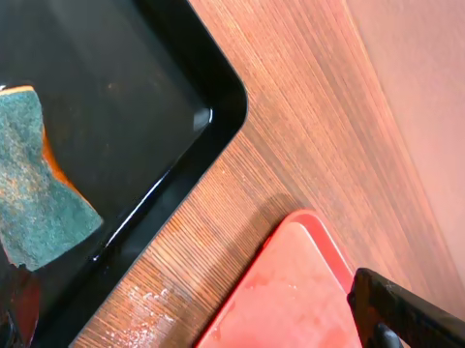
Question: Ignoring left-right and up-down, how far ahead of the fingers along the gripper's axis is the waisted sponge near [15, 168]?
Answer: 7.1cm

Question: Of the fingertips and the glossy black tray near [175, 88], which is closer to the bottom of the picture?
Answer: the fingertips

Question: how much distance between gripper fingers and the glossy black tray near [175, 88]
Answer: 17.6cm

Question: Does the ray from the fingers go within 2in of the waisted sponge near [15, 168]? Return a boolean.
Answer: false

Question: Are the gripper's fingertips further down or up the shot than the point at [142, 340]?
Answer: up

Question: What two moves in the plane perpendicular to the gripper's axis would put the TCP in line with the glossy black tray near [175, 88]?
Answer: left 1.4cm, then up 2.6cm

